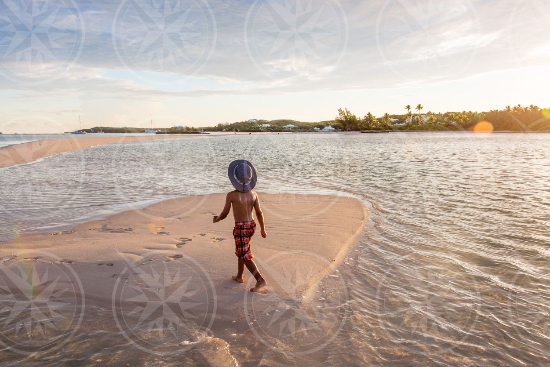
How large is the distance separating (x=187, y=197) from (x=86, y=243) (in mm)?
5625

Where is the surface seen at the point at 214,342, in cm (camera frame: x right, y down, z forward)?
(-73, 195, 375)

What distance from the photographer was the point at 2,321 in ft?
13.7

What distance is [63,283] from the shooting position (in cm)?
515

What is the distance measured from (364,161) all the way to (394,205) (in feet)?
57.7

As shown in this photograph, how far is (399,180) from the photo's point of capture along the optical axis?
16628 millimetres

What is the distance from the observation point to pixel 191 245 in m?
6.84

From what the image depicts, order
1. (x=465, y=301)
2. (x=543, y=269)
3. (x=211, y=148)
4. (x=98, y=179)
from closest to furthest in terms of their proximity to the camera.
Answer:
1. (x=465, y=301)
2. (x=543, y=269)
3. (x=98, y=179)
4. (x=211, y=148)

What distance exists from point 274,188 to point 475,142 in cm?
6314

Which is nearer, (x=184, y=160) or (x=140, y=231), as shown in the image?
(x=140, y=231)

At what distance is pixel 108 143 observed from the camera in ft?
215

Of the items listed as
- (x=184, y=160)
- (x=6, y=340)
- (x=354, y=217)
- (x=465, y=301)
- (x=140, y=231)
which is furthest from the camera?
(x=184, y=160)

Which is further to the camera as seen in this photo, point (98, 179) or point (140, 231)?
point (98, 179)

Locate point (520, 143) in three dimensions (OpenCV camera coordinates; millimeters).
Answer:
(46043, -7456, 52968)

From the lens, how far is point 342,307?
460cm

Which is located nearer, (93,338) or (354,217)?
(93,338)

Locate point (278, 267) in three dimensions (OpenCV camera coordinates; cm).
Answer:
(10, 163, 582)

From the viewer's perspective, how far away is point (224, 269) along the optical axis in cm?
573

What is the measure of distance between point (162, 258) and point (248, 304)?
236 cm

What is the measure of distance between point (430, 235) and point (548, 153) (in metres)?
37.2

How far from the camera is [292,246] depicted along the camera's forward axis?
269 inches

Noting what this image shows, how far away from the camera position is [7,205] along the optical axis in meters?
11.1

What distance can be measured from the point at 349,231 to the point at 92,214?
7.82 metres
